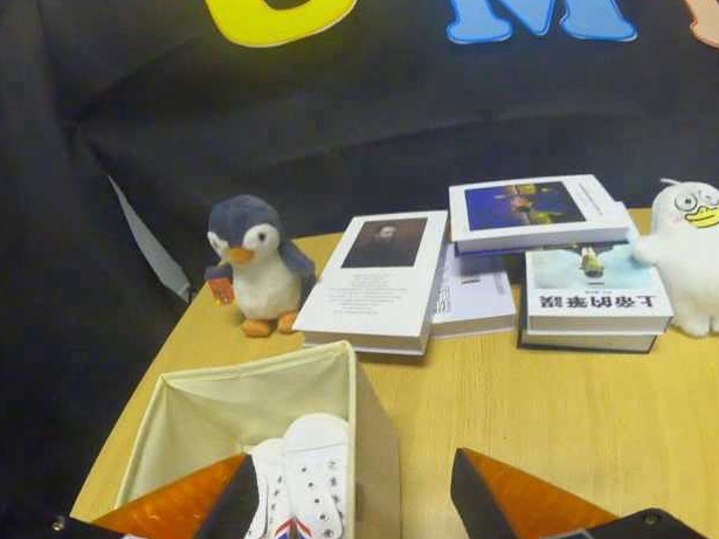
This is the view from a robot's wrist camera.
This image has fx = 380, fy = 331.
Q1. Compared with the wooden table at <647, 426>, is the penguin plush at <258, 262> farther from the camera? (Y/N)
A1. Y.

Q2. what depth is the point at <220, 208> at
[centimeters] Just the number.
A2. 50.6

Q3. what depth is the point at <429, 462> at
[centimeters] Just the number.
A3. 34.3

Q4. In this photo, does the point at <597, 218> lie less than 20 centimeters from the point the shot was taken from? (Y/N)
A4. N.

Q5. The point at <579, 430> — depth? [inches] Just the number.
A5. 12.4

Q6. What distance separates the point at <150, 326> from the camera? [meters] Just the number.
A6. 1.009

